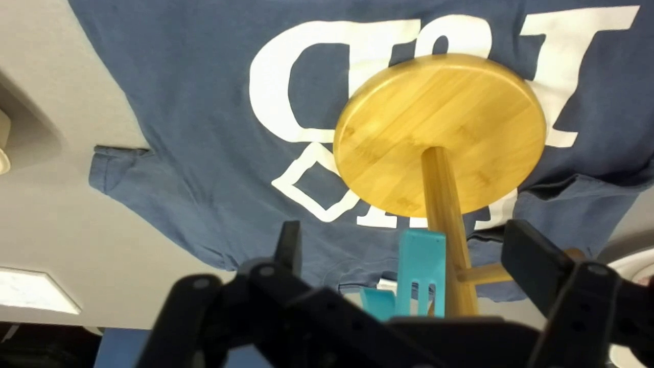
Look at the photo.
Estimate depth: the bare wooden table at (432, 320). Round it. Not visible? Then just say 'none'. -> none
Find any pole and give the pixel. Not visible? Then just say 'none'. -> (444, 204)
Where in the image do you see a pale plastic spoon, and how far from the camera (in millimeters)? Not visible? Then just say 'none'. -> none
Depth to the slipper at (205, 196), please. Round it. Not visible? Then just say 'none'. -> none
